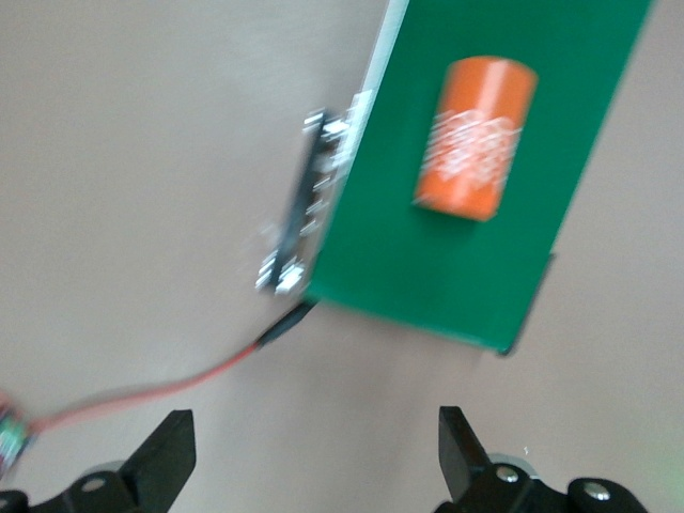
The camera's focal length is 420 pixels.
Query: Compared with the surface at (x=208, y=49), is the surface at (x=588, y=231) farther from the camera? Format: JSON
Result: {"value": true}
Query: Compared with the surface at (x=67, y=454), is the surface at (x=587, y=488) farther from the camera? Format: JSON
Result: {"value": false}
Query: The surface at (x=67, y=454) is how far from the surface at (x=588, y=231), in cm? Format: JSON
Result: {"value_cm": 47.4}
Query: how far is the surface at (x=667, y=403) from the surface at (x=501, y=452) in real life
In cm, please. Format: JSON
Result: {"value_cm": 16.9}
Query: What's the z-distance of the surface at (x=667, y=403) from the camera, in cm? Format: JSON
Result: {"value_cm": 39.4}
